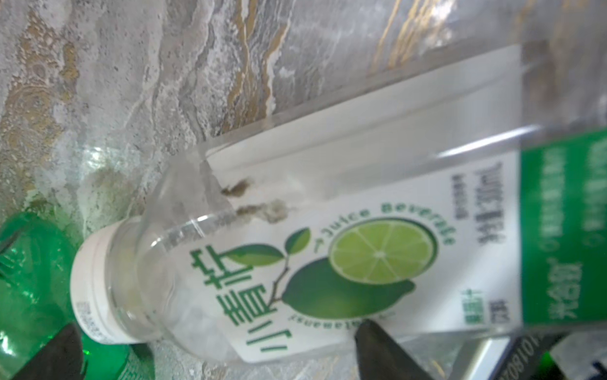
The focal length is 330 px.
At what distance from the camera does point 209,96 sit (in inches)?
4.42

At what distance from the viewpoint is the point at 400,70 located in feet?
0.363

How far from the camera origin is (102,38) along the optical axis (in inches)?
4.03

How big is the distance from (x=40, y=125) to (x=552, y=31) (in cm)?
17.8

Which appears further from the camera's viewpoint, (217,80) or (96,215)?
(96,215)

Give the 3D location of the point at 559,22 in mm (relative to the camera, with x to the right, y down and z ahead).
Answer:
(68, -44, 106)

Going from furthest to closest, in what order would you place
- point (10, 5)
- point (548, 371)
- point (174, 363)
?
point (174, 363) > point (548, 371) > point (10, 5)

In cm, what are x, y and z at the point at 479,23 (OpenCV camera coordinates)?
(4.9, -4.5, 10.5)

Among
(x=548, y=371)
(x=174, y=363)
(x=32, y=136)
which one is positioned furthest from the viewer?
(x=174, y=363)

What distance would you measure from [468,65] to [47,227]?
0.549ft

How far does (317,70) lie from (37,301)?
135 millimetres

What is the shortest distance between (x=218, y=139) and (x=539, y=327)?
0.108 meters

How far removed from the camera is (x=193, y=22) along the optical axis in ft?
0.333

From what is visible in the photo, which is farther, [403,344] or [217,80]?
[403,344]

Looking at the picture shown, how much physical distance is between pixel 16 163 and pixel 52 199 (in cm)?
2.2

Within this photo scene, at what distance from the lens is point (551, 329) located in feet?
0.377

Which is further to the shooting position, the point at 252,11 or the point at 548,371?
the point at 548,371

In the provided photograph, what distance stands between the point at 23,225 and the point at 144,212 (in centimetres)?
5.7

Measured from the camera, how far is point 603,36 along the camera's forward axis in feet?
0.354

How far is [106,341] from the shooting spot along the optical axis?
0.372 ft

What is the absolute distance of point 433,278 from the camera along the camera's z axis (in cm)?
10.0

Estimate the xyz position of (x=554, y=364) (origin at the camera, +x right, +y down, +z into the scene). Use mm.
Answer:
(82, 54, 144)

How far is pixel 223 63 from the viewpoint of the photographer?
0.108 meters
